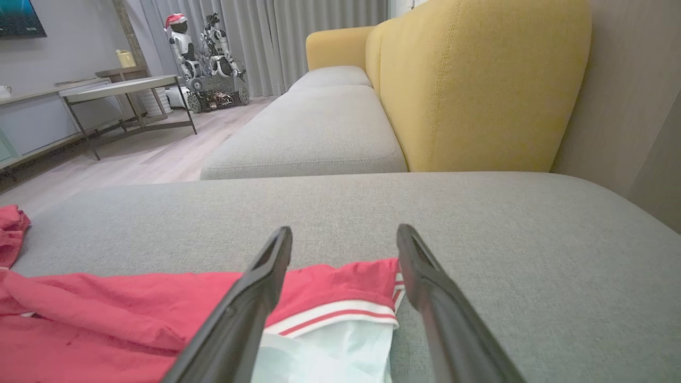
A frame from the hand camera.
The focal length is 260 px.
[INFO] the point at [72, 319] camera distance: 21 centimeters
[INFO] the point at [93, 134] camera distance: 213 centimeters
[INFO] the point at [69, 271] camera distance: 31 centimeters
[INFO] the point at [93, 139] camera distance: 232 centimeters
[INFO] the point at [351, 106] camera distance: 99 centimeters
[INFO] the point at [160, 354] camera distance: 20 centimeters
